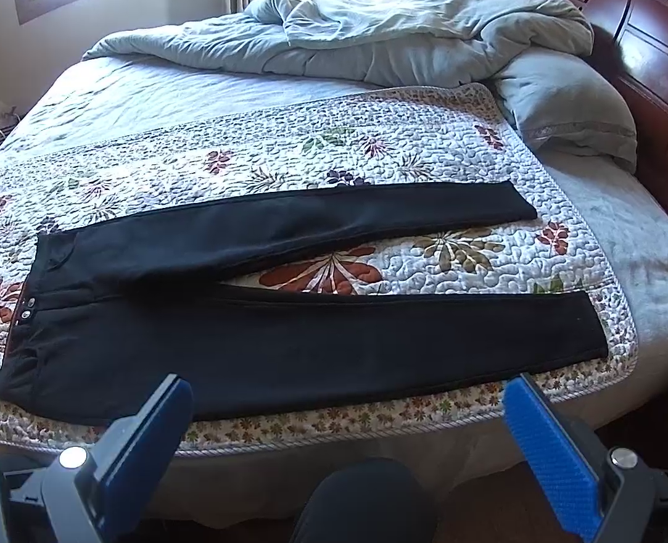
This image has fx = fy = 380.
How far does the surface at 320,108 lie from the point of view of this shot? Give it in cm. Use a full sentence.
In camera coordinates, the surface at 320,108 has a depth of 86.5 cm.
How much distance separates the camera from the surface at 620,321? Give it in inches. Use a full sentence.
Along the camera's viewing axis, the surface at 620,321 is 18.3 in out.
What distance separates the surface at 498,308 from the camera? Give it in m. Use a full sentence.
Measured from the camera, the surface at 498,308 is 0.485 m away.
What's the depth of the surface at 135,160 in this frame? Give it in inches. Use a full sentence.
The surface at 135,160 appears at a camera distance of 30.2 in.
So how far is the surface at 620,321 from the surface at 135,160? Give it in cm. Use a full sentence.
The vector from the surface at 620,321 to the surface at 135,160 has a length of 101.4 cm.
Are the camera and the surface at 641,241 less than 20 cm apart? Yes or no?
no
